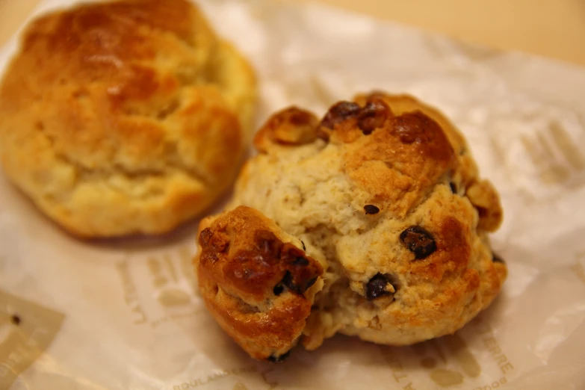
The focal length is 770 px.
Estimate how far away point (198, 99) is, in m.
0.258
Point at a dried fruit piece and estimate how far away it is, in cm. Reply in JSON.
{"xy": [418, 241], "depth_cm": 20.5}
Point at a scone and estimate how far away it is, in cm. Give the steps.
Pixel: (354, 229)
Opposite edges: (199, 279), (491, 187)
Size in the image = √((491 − 199)² + (279 − 187)²) = 306 px
Physical size ≈ 8.4 cm
Depth = focal length × physical size / size in the image = 770 × 8.4 / 306 = 21.1 cm
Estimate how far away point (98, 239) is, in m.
0.263
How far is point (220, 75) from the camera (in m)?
0.284
